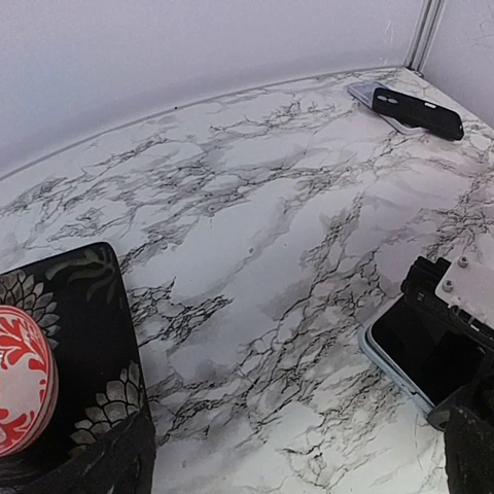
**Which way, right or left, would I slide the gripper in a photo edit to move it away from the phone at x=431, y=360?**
Left

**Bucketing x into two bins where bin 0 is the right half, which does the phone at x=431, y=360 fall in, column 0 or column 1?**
Column 0

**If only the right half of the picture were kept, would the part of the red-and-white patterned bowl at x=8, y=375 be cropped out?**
Yes

